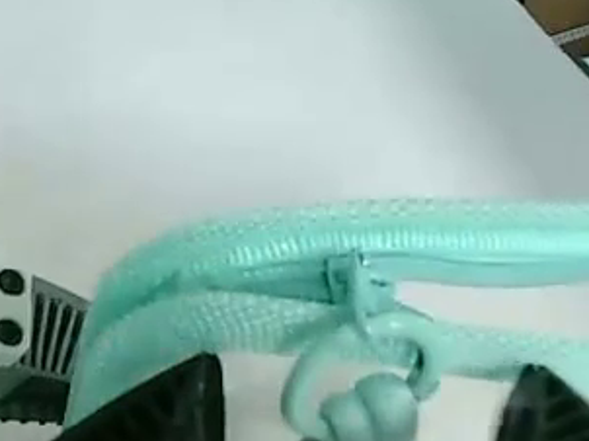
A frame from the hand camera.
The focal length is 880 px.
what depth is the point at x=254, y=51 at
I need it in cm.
It's about 45.2 centimeters away.
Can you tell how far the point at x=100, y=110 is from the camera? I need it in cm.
40.0 centimeters.
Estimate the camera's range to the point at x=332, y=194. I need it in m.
Its depth is about 0.414 meters.
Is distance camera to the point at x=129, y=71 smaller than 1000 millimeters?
Yep
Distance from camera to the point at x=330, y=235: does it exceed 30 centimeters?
Nope
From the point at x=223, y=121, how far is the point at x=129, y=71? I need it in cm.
Estimated: 5.1 centimeters.
